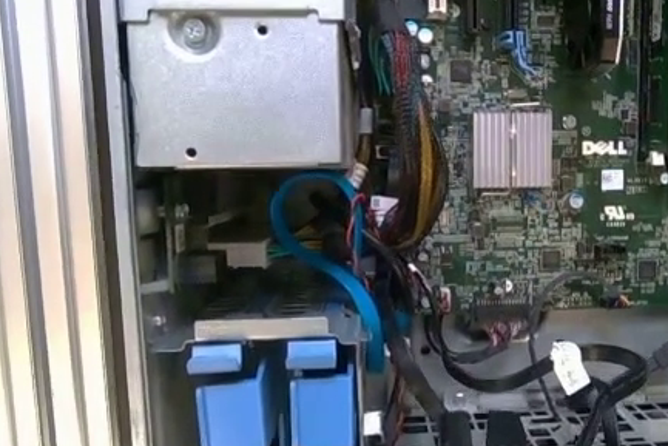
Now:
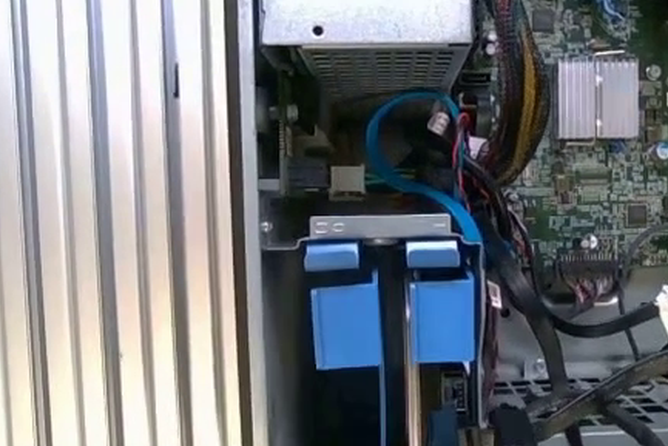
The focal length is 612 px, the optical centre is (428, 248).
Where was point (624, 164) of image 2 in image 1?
[539, 211]
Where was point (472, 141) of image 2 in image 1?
[382, 202]
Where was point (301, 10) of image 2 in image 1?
[174, 132]
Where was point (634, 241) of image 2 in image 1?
[548, 285]
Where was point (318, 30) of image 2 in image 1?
[191, 152]
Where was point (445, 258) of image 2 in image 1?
[321, 360]
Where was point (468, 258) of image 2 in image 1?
[347, 354]
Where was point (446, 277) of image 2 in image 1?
[326, 373]
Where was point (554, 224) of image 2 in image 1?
[471, 269]
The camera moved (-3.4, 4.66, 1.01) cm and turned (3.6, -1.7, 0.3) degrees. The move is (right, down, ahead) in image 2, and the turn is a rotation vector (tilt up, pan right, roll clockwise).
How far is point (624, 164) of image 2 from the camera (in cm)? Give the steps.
Match in image 1: (539, 211)
Lens distortion: small
With the camera's turn undone = (539, 211) rotated by (-3.6, 1.7, -0.3) degrees = (558, 249)
Parallax in y = 249 − 164 = 85 px
Pixels from centre = 249 − 248 = 1 px
Depth = (focal length × move down − pixels from centre × move ahead) / parallax = (612 × 4.66 − 1 × 1.01) / 85 = (2851.92 − 1.01) / 85 = 2850.91 / 85 = 33.5 cm
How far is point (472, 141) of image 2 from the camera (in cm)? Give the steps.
Match in image 1: (382, 202)
Lens distortion: small
With the camera's turn undone = (382, 202) rotated by (-3.6, 1.7, -0.3) degrees = (400, 241)
Parallax in y = 241 − 141 = 100 px
Pixels from centre = 241 − 248 = -7 px
Depth = (focal length × move down − pixels from centre × move ahead) / parallax = (612 × 4.66 − (-7) × 1.01) / 100 = (2851.92 − (-7.07)) / 100 = 2858.99 / 100 = 28.6 cm
